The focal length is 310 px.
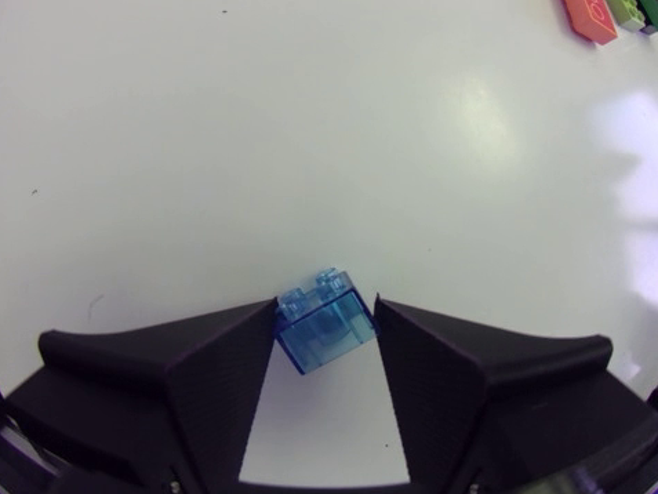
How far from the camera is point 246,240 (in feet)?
0.41

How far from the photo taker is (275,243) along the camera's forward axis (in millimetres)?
127

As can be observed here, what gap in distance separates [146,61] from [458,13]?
0.16m

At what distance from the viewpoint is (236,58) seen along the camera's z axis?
0.12 m

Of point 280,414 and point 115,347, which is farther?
point 280,414

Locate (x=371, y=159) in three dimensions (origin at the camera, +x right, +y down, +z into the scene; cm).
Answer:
(1.8, -3.6, 12.5)

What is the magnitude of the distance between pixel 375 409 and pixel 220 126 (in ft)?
0.48

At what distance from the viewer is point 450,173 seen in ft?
0.42

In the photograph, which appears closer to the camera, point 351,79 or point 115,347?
point 115,347

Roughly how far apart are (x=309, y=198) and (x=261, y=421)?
0.11m

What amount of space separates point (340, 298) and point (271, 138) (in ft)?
0.23

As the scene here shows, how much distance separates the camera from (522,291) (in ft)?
0.44

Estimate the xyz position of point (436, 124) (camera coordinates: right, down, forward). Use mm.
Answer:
(48, -53, 124)

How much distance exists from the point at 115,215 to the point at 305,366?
4.29 inches

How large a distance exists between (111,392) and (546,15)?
0.25 metres

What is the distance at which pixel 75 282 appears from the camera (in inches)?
4.90

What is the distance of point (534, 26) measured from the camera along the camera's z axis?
120mm

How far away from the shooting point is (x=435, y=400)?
0.06 metres

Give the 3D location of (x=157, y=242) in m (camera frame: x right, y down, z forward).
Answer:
(-0.076, -0.001, 0.125)

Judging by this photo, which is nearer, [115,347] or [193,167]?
[115,347]

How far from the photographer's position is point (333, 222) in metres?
0.13
